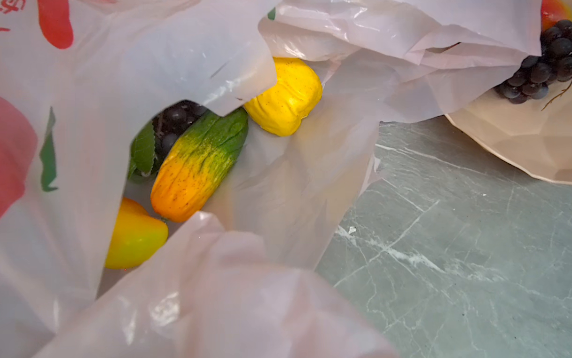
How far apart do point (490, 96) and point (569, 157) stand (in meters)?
0.096

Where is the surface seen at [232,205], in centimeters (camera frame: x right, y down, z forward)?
(-4.7, 2.2, 30.2)

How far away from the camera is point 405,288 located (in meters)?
0.263

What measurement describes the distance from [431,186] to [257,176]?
0.171m

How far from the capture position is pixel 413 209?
0.290 m

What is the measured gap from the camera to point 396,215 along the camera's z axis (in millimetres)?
289

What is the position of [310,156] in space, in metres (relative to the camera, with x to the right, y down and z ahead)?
(0.026, -0.021, 0.316)

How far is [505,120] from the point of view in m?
0.313

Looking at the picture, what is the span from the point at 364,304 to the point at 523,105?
0.271 meters

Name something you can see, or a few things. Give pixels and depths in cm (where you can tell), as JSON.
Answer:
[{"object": "red mango", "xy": [555, 9], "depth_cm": 29.4}, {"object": "yellow fruit", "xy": [283, 98], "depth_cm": 27.8}, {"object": "bag", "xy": [74, 78]}]

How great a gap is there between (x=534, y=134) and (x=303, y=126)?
0.812 feet

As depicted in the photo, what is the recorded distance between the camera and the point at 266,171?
313mm

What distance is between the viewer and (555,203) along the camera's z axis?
11.10 inches

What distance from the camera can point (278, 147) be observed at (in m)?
0.323

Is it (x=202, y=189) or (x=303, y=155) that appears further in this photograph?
(x=303, y=155)

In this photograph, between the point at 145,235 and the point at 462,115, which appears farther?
the point at 462,115

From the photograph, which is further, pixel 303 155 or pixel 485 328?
pixel 303 155

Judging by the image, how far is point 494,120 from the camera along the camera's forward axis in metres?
0.314
